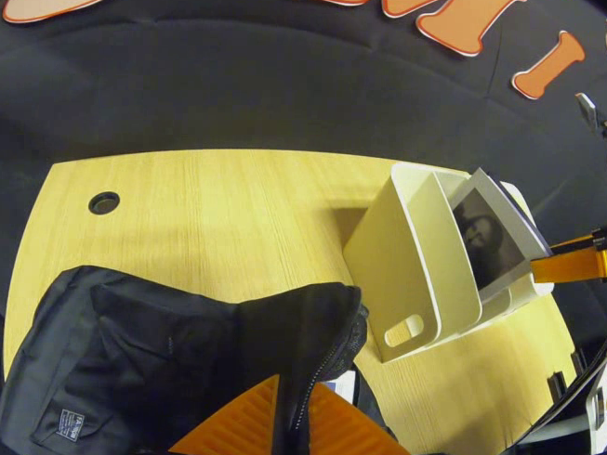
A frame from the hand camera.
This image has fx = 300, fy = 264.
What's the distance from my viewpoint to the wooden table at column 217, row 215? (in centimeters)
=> The estimated depth of the wooden table at column 217, row 215 from the camera is 45.7 centimeters.
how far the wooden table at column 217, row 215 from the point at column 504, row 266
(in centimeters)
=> The 3D distance between the wooden table at column 217, row 215 and the point at column 504, row 266 comes to 42.2 centimeters.
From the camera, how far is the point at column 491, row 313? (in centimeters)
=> Along the camera's viewing axis, the point at column 491, row 313 is 36.6 centimeters out.
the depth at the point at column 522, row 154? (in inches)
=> The camera sees the point at column 522, row 154 at a depth of 29.1 inches.
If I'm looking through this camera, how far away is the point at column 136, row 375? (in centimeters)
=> Along the camera's viewing axis, the point at column 136, row 375 is 23.0 centimeters out.
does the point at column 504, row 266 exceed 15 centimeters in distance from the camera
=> Yes
